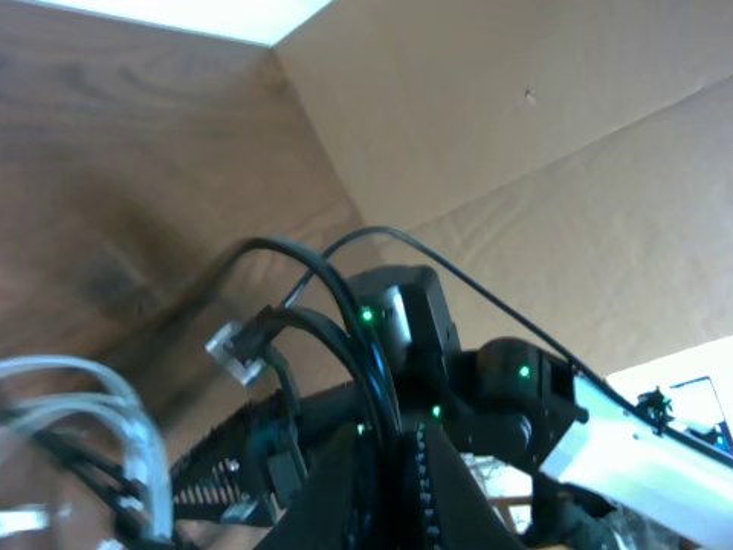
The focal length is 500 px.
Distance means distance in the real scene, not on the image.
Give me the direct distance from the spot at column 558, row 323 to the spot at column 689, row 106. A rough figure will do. 41 centimetres
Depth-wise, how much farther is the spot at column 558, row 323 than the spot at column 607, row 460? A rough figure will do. 59 centimetres
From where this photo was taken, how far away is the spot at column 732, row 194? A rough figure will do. 74 centimetres
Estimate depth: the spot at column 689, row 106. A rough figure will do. 72 centimetres
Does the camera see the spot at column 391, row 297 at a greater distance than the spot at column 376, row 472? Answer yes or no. Yes
